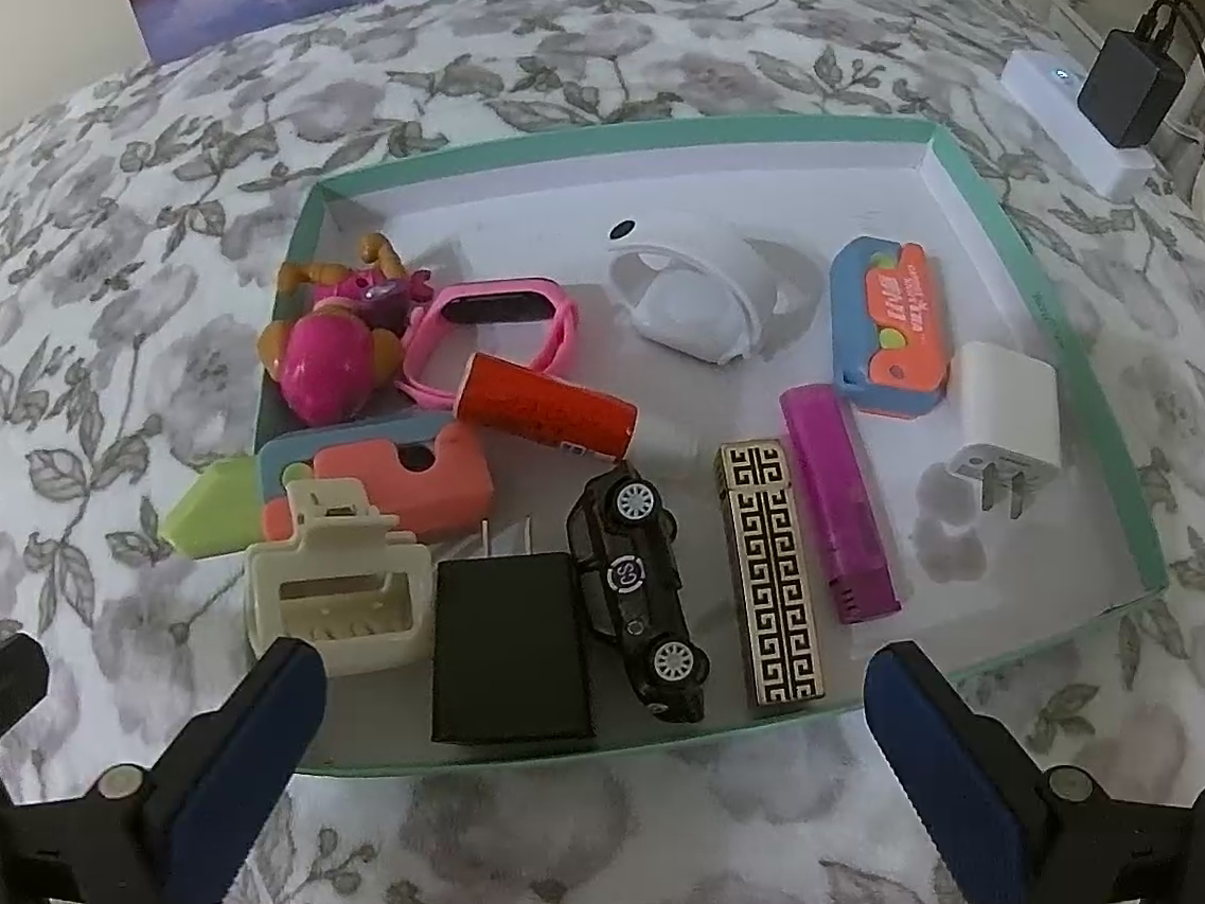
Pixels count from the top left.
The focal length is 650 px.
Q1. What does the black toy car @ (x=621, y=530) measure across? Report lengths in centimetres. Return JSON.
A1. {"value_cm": 2.6}

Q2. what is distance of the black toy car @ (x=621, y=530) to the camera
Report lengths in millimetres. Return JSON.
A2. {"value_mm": 173}

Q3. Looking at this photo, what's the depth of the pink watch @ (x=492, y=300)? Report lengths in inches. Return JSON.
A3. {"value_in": 8.9}

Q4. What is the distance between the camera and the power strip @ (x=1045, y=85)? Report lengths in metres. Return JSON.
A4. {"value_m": 0.286}

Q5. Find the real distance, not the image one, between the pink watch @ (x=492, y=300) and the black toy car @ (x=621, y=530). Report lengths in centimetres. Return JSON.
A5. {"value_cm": 10.2}

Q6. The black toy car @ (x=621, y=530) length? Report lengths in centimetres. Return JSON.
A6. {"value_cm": 6.9}

